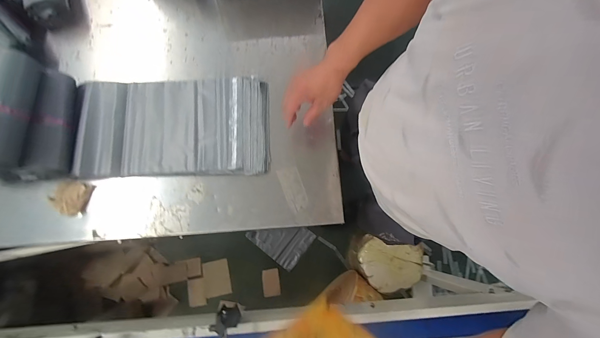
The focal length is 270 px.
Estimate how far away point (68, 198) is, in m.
0.603
